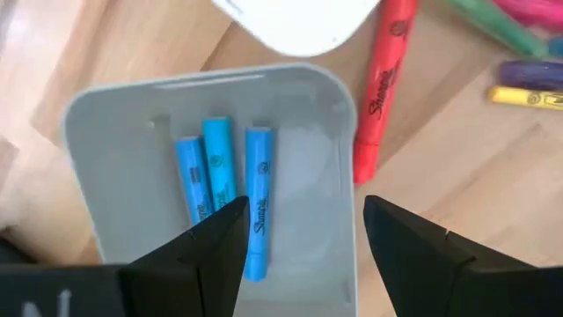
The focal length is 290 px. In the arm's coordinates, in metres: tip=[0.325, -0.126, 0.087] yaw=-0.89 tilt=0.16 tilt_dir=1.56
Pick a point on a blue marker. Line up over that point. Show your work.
Blue marker: at (259, 135)
Spot straight below the gripper: (315, 155)
Gap right in the image ≈ -0.036 m
Gap up in the image ≈ 0.015 m
Image right, in the arm's axes = (cos(yaw), sin(yaw)) = (cos(-0.89), sin(-0.89)) = (0.629, -0.777)
Image up, in the arm's axes = (-sin(yaw), cos(yaw)) = (0.777, 0.629)
Move = gap right × image right + gap up × image up = -0.036 × (0.629, -0.777) + 0.015 × (0.777, 0.629) = (-0.011, 0.037) m
Goal = tip + move = (0.325, -0.126) + (-0.011, 0.037) = (0.314, -0.089) m
Length of the move = √((-0.011)² + 0.037²) = 0.039 m
Already lined up (within 0.02 m)? 0.039 ≥ 0.02, so no
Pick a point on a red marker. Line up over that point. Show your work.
Red marker: at (383, 73)
Spot straight below the gripper: (315, 155)
Gap right in the image ≈ 0.038 m
Gap up in the image ≈ 0.054 m
Image right, in the arm's axes = (cos(yaw), sin(yaw)) = (cos(-0.89), sin(-0.89)) = (0.629, -0.777)
Image up, in the arm's axes = (-sin(yaw), cos(yaw)) = (0.777, 0.629)
Move = gap right × image right + gap up × image up = 0.038 × (0.629, -0.777) + 0.054 × (0.777, 0.629) = (0.066, 0.004) m
Goal = tip + move = (0.325, -0.126) + (0.066, 0.004) = (0.391, -0.122) m
Length of the move = √(0.066² + 0.004²) = 0.066 m
Already lined up (within 0.02 m)? 0.066 ≥ 0.02, so no
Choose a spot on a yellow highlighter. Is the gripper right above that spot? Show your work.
Yellow highlighter: at (503, 95)
Spot straight below the gripper: (315, 155)
Gap right in the image ≈ 0.109 m
Gap up in the image ≈ 0.041 m
Image right, in the arm's axes = (cos(yaw), sin(yaw)) = (cos(-0.89), sin(-0.89)) = (0.629, -0.777)
Image up, in the arm's axes = (-sin(yaw), cos(yaw)) = (0.777, 0.629)
Move = gap right × image right + gap up × image up = 0.109 × (0.629, -0.777) + 0.041 × (0.777, 0.629) = (0.100, -0.059) m
Goal = tip + move = (0.325, -0.126) + (0.100, -0.059) = (0.425, -0.185) m
Length of the move = √(0.100² + (-0.059)²) = 0.116 m
Lined up (within 0.02 m)? 0.116 ≥ 0.02, so no
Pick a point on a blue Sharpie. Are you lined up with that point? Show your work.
Blue Sharpie: at (217, 124)
Spot straight below the gripper: (315, 155)
Gap right in the image ≈ -0.064 m
Gap up in the image ≈ 0.022 m
Image right, in the arm's axes = (cos(yaw), sin(yaw)) = (cos(-0.89), sin(-0.89)) = (0.629, -0.777)
Image up, in the arm's axes = (-sin(yaw), cos(yaw)) = (0.777, 0.629)
Move = gap right × image right + gap up × image up = -0.064 × (0.629, -0.777) + 0.022 × (0.777, 0.629) = (-0.023, 0.064) m
Goal = tip + move = (0.325, -0.126) + (-0.023, 0.064) = (0.302, -0.062) m
Length of the move = √((-0.023)² + 0.064²) = 0.068 m
Lined up (within 0.02 m)? 0.068 ≥ 0.02, so no
